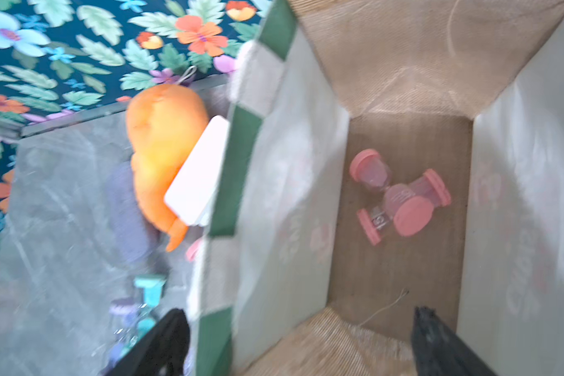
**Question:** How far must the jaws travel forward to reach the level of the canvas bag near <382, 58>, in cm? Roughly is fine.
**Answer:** The canvas bag near <382, 58> is 20 cm ahead.

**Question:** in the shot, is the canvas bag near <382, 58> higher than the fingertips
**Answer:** Yes.

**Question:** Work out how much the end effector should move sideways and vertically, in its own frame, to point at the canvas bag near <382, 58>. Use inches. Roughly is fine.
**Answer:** It's 3 in right and 2 in up in the gripper's frame.

